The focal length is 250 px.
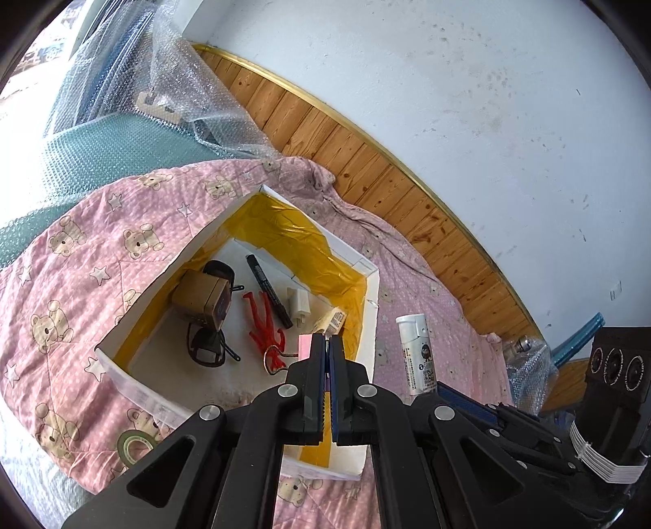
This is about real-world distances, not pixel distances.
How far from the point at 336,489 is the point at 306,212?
560 millimetres

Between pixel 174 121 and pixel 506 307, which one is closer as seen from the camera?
pixel 174 121

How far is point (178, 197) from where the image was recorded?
35.3 centimetres

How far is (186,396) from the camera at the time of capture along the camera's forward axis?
8.69 inches

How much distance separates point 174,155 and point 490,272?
993 mm

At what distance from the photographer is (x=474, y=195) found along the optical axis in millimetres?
615

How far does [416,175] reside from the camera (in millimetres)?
635

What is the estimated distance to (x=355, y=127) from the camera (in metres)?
0.59

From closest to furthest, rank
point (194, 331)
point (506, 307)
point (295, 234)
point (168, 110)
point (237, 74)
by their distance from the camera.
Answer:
1. point (194, 331)
2. point (295, 234)
3. point (168, 110)
4. point (237, 74)
5. point (506, 307)

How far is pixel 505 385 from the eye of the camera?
0.69 metres

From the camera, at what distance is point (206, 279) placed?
0.25m

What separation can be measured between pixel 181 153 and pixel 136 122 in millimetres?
208

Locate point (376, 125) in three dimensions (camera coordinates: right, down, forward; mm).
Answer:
(139, -409, 581)

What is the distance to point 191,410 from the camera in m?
0.21

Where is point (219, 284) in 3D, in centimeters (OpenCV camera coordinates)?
(-11.4, 0.9, 25.3)

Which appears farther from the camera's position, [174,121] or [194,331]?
[174,121]

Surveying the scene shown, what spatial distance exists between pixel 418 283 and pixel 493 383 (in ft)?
1.56

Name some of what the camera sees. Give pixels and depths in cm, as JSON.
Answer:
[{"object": "yellow-lined box", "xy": [368, 322], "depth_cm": 30.7}]
